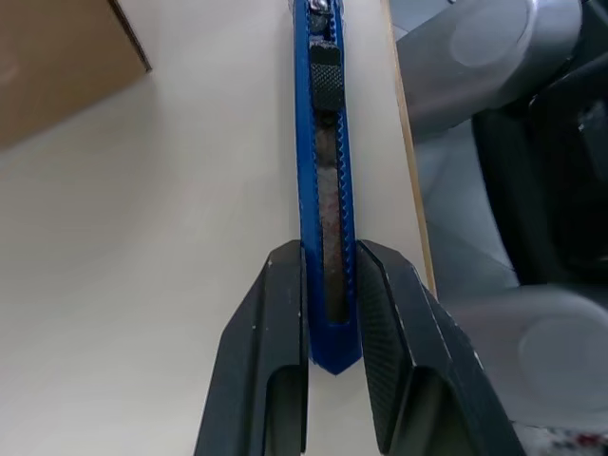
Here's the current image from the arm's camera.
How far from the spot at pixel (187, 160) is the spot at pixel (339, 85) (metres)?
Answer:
0.051
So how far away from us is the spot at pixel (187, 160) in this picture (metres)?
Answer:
0.117
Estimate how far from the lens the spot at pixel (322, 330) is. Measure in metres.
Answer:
0.092
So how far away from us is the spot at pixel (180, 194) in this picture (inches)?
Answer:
4.5
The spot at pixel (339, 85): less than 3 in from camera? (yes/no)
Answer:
no
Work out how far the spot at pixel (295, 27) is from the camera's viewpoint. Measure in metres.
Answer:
0.106
